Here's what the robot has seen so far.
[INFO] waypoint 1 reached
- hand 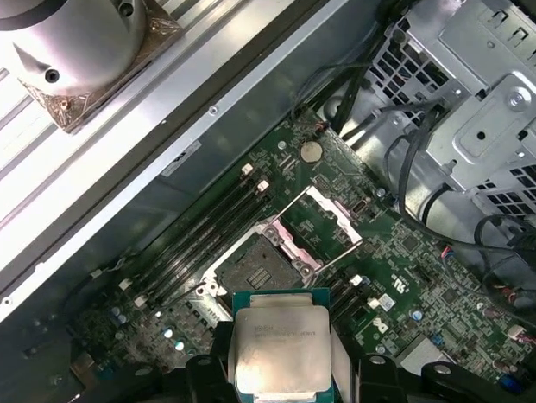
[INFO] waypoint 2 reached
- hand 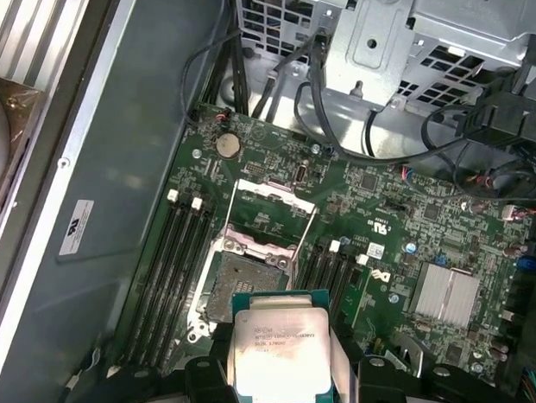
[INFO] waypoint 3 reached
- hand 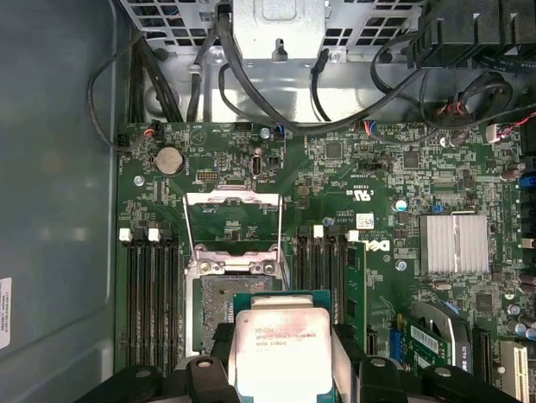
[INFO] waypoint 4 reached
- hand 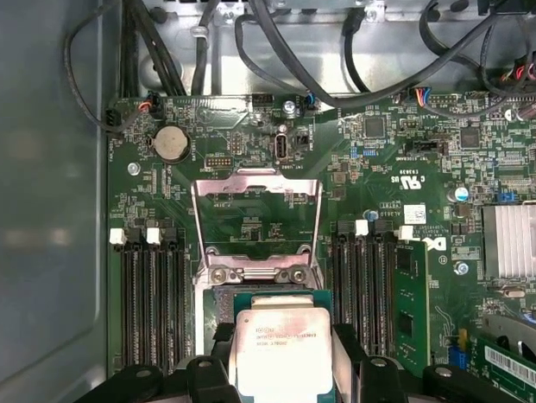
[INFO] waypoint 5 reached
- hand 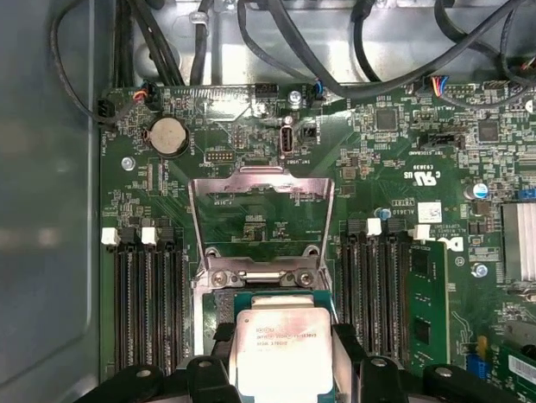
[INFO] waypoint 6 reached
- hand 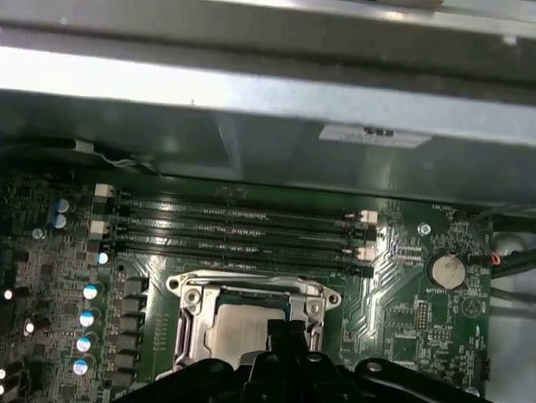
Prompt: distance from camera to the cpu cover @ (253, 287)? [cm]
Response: about 19.8 cm

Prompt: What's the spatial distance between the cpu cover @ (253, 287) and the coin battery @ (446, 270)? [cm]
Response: about 11.4 cm

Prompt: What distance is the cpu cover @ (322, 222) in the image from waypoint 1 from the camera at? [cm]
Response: about 31.5 cm

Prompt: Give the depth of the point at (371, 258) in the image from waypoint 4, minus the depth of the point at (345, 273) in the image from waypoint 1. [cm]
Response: -9.5 cm

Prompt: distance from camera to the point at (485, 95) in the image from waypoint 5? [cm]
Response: about 19.7 cm

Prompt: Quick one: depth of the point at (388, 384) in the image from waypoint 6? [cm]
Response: about 10.1 cm

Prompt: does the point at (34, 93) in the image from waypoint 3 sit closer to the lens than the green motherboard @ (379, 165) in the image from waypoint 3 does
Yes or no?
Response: yes

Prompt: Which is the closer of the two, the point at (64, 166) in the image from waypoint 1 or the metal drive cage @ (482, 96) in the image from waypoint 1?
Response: the metal drive cage @ (482, 96) in the image from waypoint 1

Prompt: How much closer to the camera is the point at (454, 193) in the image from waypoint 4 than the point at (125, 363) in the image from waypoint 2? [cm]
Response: 7.3 cm

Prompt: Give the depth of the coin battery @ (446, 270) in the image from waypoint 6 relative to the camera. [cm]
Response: about 20.1 cm

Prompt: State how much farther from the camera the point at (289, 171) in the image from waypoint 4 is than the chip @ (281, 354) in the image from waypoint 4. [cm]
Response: about 5.5 cm

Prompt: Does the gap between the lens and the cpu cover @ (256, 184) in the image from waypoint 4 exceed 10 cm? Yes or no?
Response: yes

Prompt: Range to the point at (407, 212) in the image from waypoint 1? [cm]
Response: about 29.9 cm

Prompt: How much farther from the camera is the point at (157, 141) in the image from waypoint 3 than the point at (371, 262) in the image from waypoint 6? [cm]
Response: 5.3 cm

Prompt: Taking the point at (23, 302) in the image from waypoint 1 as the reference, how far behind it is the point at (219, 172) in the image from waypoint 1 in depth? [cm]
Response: about 14.4 cm

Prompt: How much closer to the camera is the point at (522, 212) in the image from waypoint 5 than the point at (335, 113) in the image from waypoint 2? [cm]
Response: 12.8 cm

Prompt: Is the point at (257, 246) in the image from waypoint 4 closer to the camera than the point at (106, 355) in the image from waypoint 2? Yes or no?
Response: yes

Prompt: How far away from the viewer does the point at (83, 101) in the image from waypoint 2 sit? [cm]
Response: about 14.2 cm

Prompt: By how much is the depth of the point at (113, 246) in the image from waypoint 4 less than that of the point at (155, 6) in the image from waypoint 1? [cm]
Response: 14.9 cm

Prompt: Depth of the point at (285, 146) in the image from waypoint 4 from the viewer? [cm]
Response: about 19.9 cm

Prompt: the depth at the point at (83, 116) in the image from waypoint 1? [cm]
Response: about 33.8 cm

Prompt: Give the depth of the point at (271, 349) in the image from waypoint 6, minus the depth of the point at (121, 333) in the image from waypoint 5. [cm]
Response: -5.8 cm

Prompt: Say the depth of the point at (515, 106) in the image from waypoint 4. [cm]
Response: about 21.1 cm

